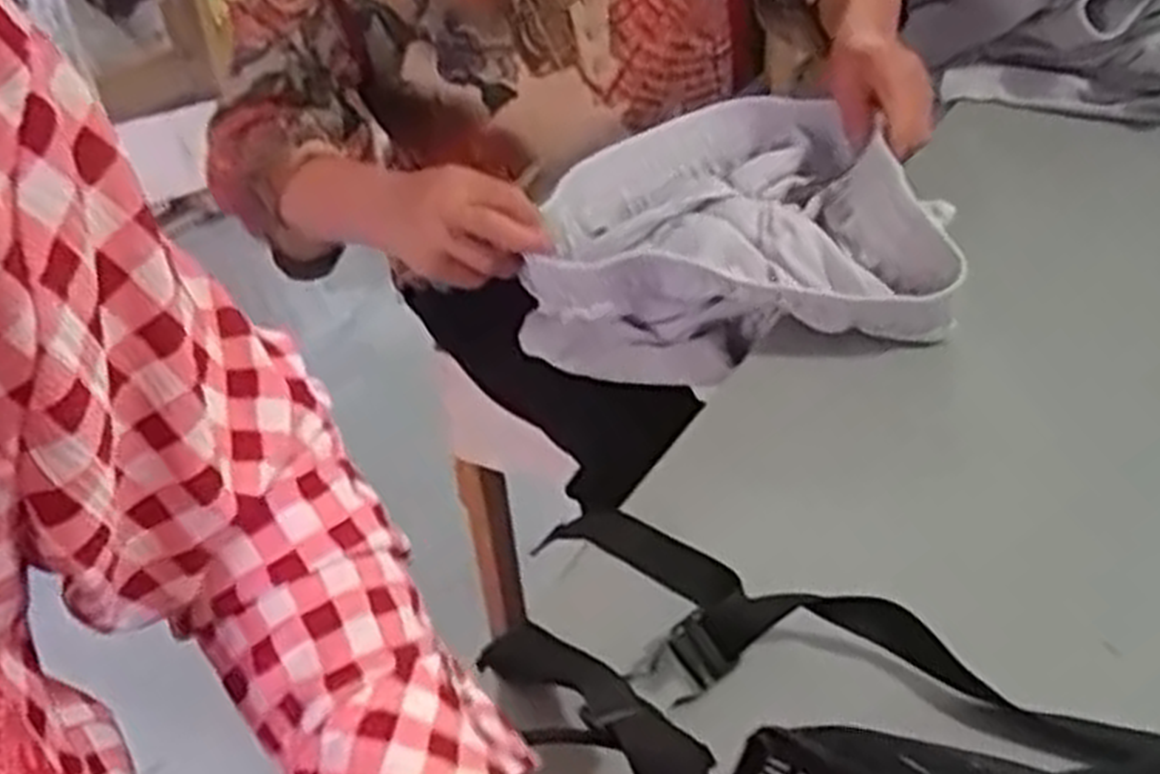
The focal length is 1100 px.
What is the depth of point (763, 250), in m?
0.704
